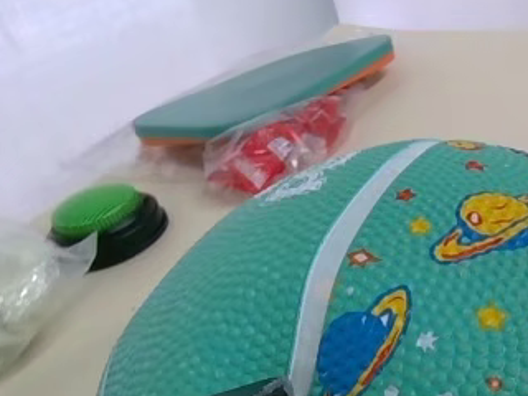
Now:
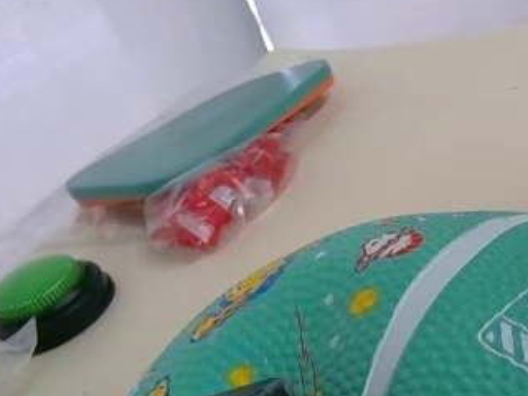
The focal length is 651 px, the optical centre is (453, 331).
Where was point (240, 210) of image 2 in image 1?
[294, 162]
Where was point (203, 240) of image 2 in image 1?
[257, 185]
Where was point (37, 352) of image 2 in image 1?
[93, 267]
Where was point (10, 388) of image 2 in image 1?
[69, 291]
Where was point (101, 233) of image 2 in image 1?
[159, 171]
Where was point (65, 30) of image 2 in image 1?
out of view
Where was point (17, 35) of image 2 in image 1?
out of view
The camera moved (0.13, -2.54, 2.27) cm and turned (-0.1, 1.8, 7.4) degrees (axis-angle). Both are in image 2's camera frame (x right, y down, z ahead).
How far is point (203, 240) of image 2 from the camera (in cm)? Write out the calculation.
Same point in image 1: (257, 185)
Lens distortion: small
With the camera's turn undone = (257, 185) rotated by (0.1, -1.8, -7.4) degrees = (217, 210)
Shift in y = 210 - 240 = -30 px
Pixels from centre = 210 - 331 = -121 px
Depth = (focal length * move down - pixels from centre * move ahead) / shift = (651 * (-2.54) - (-121) * 2.27) / (-30) = (-1653.54 - (-274.67)) / (-30) = -1378.87 / (-30) = 46.0 cm
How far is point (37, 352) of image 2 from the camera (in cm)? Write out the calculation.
Same point in image 1: (93, 267)
Lens distortion: too large to triangulate
Depth ≈ 41.8 cm
